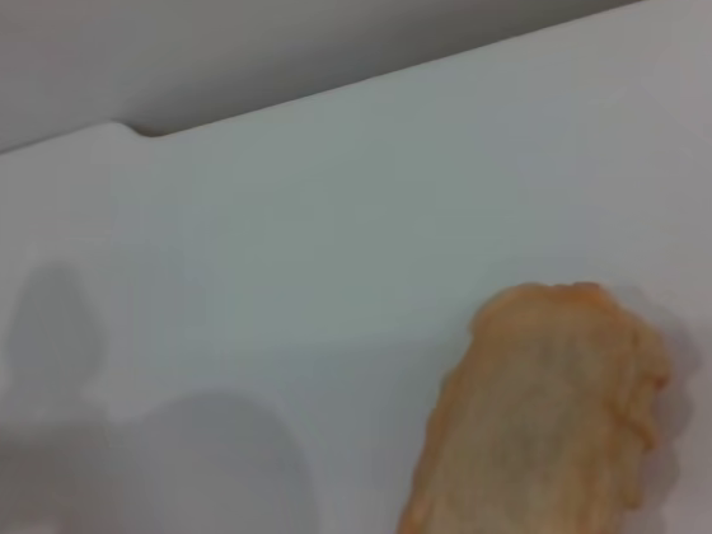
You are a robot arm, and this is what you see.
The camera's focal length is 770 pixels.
What distance separates the point at [501, 3] from the camera? Use a full sentence.
=> Along the camera's viewing axis, the point at [501, 3] is 35.5 centimetres out.
Which is farther from the spot the photo was taken from, the point at [440, 415] or the point at [57, 196]? Use a full sentence.
=> Checking the point at [440, 415] against the point at [57, 196], the farther from the camera turns out to be the point at [57, 196].
The point at [440, 415] and the point at [501, 3]: distance? Use a full sentence.
=> Going straight from the point at [440, 415] to the point at [501, 3] covers 20.5 centimetres.
Depth check: which is nearer the camera, the point at [594, 407] or the point at [202, 530]? Use a full sentence.
=> Of the point at [594, 407] and the point at [202, 530], the shallower in depth is the point at [594, 407].
Give the depth of the point at [482, 436] relative to the camera. Use a full sentence.
=> From the lens, the point at [482, 436] is about 22.4 centimetres away.
How much distance lies between the point at [57, 196] and the point at [202, 530], point to point? Use a full sentence.
=> The distance of the point at [57, 196] from the point at [202, 530] is about 26.7 centimetres.
